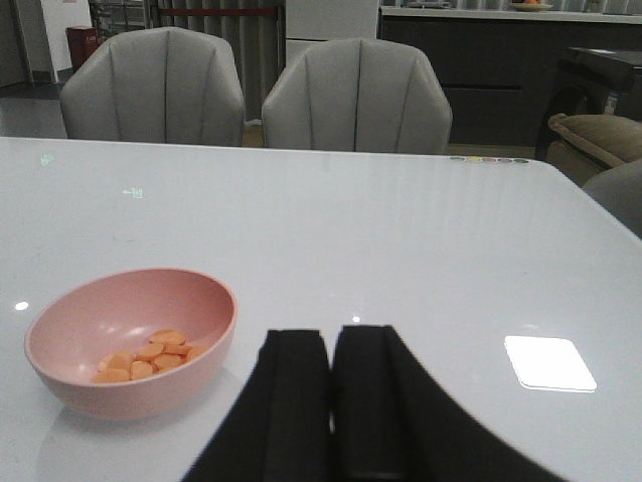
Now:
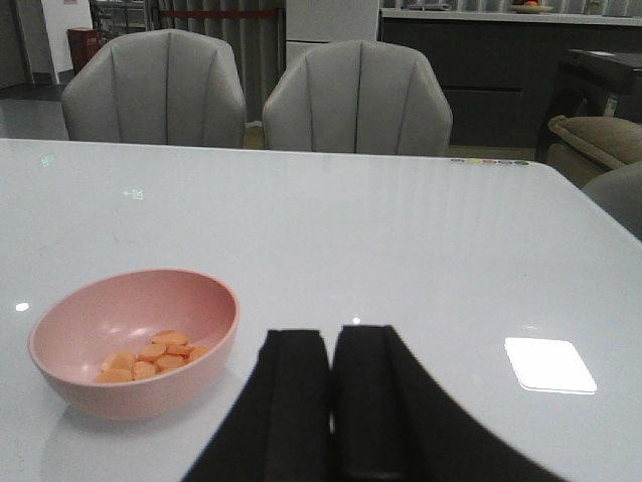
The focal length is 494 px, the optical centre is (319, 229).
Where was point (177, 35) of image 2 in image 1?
[176, 33]
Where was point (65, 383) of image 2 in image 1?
[62, 384]
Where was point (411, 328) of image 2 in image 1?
[410, 327]
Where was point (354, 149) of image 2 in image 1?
[354, 147]
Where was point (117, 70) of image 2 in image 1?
[115, 69]
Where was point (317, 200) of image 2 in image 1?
[316, 199]
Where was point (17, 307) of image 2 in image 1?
[17, 306]
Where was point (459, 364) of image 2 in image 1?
[458, 363]
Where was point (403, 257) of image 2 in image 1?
[402, 255]
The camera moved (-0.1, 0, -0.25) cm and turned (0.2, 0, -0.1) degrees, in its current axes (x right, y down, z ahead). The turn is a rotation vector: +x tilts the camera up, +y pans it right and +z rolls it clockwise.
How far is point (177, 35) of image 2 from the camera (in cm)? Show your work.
Same point in image 1: (176, 33)
Lens distortion: small
Without the rotation = (176, 33) rotated by (-0.2, 0, 0.1) degrees = (177, 35)
Parallax in x = 177 - 177 = 0 px, too small to triangulate
Depth by eye: about 136.5 cm
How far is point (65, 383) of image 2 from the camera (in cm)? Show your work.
Same point in image 1: (62, 384)
Lens distortion: small
Without the rotation = (62, 384) rotated by (-0.2, 0, 0.1) degrees = (61, 385)
Parallax in x = 61 - 65 = -4 px, too small to triangulate
Depth by eye: about 28.8 cm
